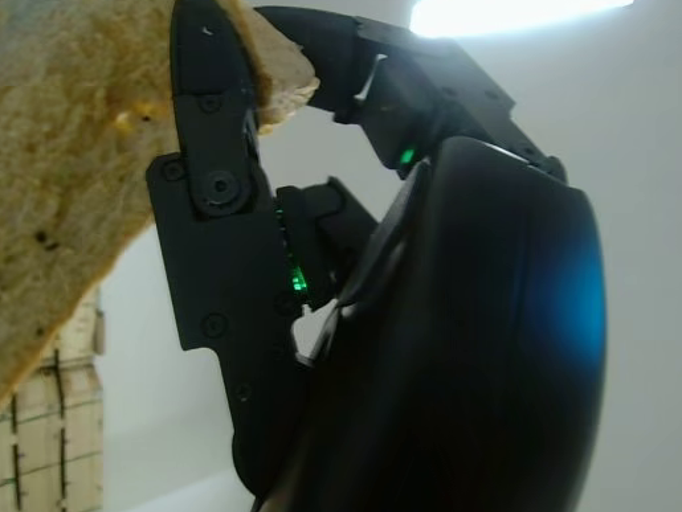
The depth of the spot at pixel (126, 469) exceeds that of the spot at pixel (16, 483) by 0.5 meters.
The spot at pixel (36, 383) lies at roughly 2.9 meters from the camera.
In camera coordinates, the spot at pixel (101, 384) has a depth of 3.2 meters.
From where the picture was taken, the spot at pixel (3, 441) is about 2.8 meters away.
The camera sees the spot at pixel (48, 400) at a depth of 3.0 meters.
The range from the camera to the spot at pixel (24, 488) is 2.9 meters.
